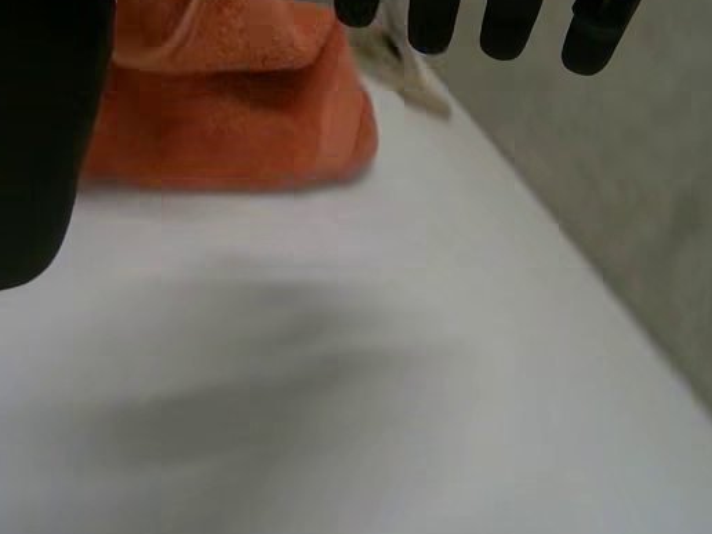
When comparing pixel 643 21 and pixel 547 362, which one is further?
pixel 643 21

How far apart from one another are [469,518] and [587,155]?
0.503m

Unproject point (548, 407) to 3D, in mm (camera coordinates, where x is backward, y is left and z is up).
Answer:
(-347, -119, -87)

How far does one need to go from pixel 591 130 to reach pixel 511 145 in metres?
0.102

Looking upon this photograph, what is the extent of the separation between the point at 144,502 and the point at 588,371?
33.9 cm

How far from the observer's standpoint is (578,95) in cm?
64.0

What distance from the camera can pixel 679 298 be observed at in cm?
56.6

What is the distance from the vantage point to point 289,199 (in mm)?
333

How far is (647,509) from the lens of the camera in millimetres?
339

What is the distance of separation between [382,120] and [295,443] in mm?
361

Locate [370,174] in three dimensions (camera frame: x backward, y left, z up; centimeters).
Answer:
(-42.0, -1.1, 7.2)

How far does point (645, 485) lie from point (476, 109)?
51.8 cm

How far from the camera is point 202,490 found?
0.189 meters

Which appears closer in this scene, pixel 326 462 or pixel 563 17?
pixel 326 462

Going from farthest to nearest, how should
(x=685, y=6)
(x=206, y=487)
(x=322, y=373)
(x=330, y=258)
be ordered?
1. (x=685, y=6)
2. (x=330, y=258)
3. (x=322, y=373)
4. (x=206, y=487)

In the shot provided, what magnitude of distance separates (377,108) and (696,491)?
15.80 inches

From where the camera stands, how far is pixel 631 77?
1.964 feet

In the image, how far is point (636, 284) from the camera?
59.6 cm

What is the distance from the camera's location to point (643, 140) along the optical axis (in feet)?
1.935

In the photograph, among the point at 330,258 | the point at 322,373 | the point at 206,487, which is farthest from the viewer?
the point at 330,258

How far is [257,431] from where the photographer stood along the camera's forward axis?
215 mm

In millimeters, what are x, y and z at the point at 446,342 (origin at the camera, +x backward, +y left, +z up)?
(-327, -53, -45)

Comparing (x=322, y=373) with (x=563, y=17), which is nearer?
(x=322, y=373)
